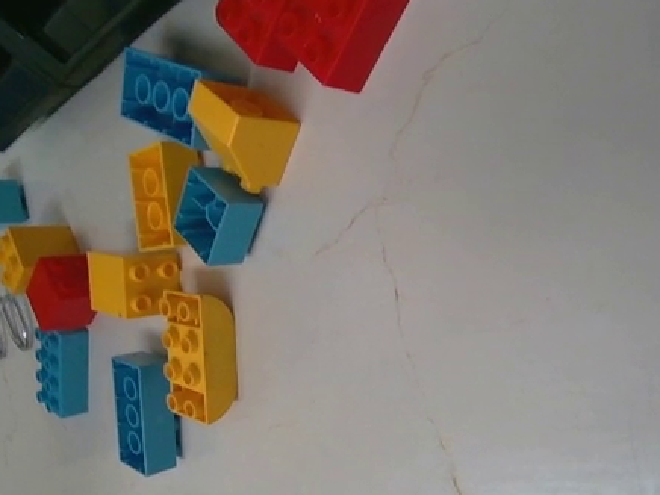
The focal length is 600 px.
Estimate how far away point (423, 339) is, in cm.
21.7
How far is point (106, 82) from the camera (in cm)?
33.6
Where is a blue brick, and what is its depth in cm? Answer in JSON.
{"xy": [149, 430], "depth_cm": 32.4}
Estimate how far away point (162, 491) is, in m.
0.368
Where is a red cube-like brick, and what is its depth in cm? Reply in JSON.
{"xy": [58, 291], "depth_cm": 35.4}
